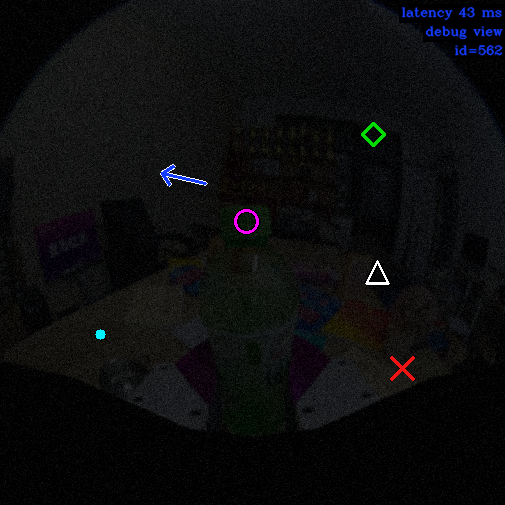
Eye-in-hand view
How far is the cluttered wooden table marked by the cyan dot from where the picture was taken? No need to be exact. 0.3 meters
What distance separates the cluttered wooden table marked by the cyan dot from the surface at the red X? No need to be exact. 0.6 meters
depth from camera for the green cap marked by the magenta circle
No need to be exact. 0.1 meters
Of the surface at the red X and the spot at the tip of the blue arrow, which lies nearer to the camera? the surface at the red X
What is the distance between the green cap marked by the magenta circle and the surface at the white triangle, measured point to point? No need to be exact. 2.6 meters
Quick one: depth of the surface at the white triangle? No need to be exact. 2.1 meters
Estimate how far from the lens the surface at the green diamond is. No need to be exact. 2.4 meters
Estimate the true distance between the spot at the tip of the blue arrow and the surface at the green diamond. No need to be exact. 3.2 meters
